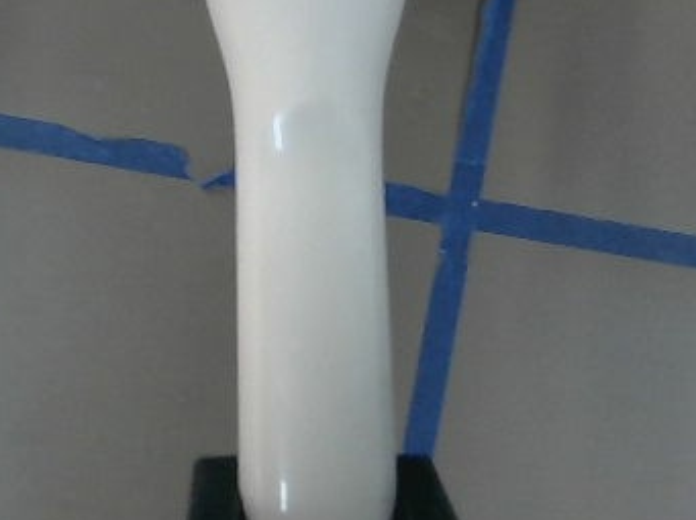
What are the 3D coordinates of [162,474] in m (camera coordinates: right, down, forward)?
(-0.057, 0.065, 0.292)

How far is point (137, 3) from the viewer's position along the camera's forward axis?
0.270m

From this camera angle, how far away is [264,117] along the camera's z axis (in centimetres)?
13.6

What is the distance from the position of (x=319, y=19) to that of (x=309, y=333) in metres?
0.045

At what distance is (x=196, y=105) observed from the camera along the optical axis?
276mm

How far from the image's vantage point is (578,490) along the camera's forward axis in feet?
1.008

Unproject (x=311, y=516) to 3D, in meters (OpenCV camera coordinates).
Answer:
(-0.005, 0.035, 0.135)

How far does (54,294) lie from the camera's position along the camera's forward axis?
0.280 meters

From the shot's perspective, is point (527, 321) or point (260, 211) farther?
point (527, 321)

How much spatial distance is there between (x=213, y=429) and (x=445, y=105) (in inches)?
4.75

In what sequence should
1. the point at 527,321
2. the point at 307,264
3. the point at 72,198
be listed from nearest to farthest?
the point at 307,264
the point at 72,198
the point at 527,321

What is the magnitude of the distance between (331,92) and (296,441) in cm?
4.9

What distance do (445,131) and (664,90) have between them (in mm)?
66

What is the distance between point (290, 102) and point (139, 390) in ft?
0.570

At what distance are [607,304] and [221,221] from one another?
119mm

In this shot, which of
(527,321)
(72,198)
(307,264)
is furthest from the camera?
(527,321)

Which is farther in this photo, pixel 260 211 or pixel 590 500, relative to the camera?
pixel 590 500

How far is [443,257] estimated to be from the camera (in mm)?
291

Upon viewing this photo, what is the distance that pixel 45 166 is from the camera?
0.898ft

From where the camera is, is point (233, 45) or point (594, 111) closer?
point (233, 45)

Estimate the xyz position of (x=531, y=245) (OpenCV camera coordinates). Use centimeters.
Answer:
(5.5, -0.5, 29.4)

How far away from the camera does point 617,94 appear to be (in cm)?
29.0

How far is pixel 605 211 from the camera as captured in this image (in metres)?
0.295
